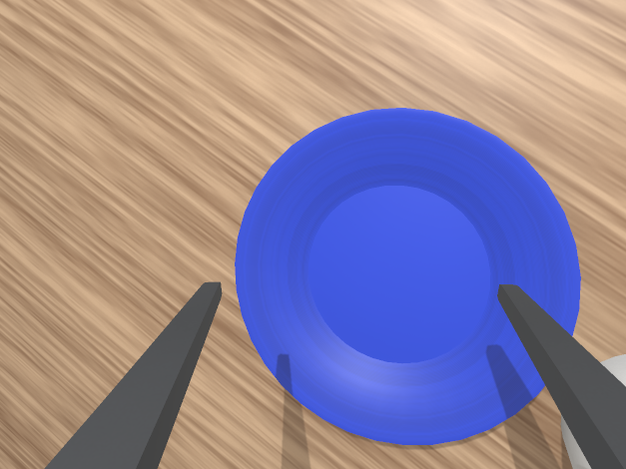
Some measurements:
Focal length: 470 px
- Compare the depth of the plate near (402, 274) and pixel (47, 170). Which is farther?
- pixel (47, 170)
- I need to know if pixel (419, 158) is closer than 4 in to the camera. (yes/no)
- no
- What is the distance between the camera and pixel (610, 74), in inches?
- 8.7 in
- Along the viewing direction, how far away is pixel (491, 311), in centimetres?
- 24.9 cm
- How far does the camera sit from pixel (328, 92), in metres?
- 0.267 m
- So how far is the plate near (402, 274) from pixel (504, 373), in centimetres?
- 7.3 cm
